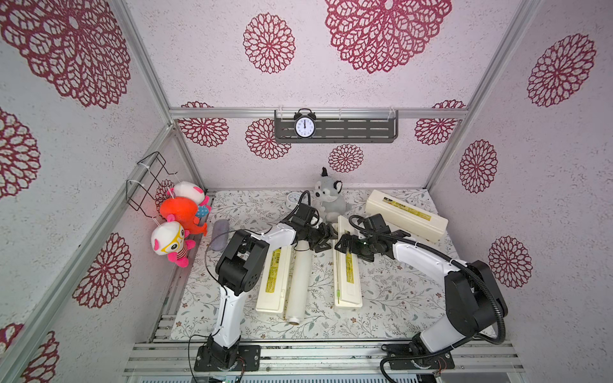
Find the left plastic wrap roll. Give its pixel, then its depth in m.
(298, 286), 0.873 m
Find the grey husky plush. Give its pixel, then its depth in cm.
(328, 191), 97.3 cm
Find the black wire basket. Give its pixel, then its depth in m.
(143, 192), 0.774 m
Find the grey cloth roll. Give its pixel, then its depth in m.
(220, 230), 1.040 m
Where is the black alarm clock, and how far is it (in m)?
(305, 126), 0.917 m
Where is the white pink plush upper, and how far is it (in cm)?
(190, 190), 96.1 cm
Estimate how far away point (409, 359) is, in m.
0.75
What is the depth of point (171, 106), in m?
0.94
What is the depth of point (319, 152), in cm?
112.0
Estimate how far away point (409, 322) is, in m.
0.83
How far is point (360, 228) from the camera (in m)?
0.73
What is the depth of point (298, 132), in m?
0.92
